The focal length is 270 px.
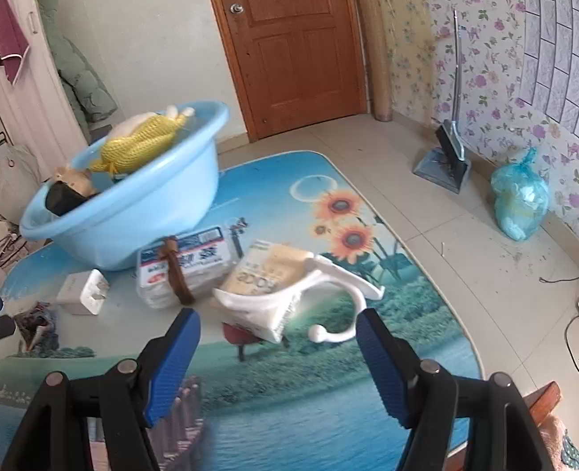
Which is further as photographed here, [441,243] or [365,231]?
[441,243]

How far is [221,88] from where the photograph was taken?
1.417 m

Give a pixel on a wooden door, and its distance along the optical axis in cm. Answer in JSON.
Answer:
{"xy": [294, 37], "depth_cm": 133.0}

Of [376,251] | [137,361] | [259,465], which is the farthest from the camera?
[376,251]

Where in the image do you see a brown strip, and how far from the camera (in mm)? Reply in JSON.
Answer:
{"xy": [178, 274], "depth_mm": 171}

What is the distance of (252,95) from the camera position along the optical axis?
150.7 centimetres

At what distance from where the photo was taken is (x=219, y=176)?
33.0 cm

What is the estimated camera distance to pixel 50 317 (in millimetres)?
198

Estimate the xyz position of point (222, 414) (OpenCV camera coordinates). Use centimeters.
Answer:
(-3.7, 10.1, 12.7)

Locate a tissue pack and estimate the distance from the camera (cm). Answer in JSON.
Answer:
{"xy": [263, 276], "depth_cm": 17.0}

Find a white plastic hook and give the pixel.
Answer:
[360, 304]

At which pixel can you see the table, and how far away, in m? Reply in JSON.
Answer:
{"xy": [281, 449], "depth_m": 0.108}

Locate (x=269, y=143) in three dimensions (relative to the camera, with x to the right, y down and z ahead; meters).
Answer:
(-0.120, -0.582, 1.657)

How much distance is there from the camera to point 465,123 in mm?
1075

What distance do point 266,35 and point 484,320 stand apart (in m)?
1.713

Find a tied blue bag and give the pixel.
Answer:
(521,202)

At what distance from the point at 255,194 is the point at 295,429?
22.7cm

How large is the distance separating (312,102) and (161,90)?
0.963 m

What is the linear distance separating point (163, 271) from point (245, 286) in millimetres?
63

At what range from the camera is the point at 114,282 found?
221 millimetres

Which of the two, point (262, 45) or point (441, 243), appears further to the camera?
point (262, 45)

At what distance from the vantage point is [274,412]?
12.5 cm

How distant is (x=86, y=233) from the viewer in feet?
0.548
